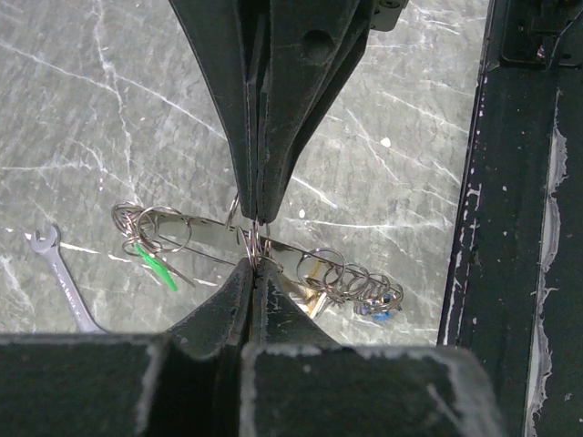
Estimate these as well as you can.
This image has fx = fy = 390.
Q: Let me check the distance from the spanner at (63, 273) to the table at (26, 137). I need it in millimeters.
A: 201 mm
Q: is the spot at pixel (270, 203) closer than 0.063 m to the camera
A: no
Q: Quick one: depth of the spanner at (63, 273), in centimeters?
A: 39.1 cm
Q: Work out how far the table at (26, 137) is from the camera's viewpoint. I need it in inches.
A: 18.5 in
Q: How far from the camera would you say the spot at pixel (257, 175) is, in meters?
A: 0.133 m
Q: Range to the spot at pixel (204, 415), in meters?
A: 0.055 m
